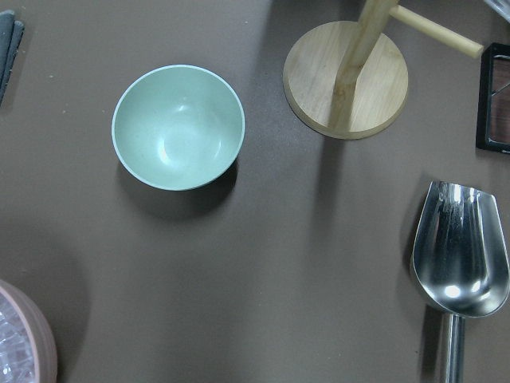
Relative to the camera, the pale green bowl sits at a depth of 0.421 meters.
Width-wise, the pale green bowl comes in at 0.134 meters.
